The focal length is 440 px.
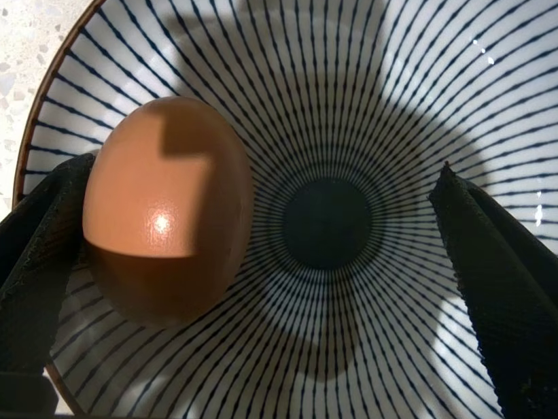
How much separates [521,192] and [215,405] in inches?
4.90

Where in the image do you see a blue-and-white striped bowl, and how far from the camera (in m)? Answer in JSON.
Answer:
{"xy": [535, 56], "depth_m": 0.146}

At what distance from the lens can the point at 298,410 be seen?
151 millimetres

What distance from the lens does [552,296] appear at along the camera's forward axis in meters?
0.09

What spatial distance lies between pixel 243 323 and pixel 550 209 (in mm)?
109

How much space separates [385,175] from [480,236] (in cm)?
5.8

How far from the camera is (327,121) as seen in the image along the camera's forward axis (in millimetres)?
152

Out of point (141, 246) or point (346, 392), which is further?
point (346, 392)

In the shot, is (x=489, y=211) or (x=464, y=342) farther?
(x=464, y=342)

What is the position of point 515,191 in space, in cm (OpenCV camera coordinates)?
(8.0, -0.6, 15.9)

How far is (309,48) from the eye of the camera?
14.5 cm

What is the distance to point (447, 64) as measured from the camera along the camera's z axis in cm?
15.2

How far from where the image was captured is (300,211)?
0.509ft

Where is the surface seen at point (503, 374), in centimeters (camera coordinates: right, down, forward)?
(4.5, 3.3, 9.5)

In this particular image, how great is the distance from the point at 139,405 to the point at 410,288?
0.324 feet

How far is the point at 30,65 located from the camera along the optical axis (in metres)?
0.13

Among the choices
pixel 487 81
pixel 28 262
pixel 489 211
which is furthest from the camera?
pixel 487 81

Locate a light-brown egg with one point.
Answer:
(164,206)

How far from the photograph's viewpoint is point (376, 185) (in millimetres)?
160
